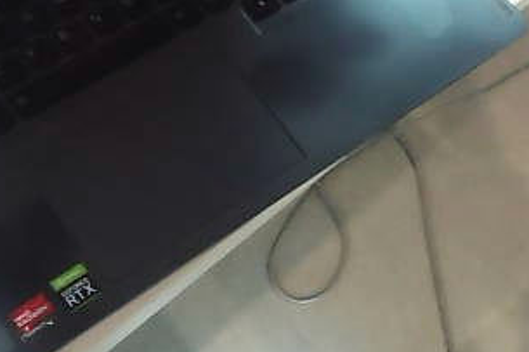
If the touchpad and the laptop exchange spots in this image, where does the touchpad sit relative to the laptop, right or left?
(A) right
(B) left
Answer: B
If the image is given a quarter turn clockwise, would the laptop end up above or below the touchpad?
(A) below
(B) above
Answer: B
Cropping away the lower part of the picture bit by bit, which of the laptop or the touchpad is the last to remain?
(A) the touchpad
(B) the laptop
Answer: B
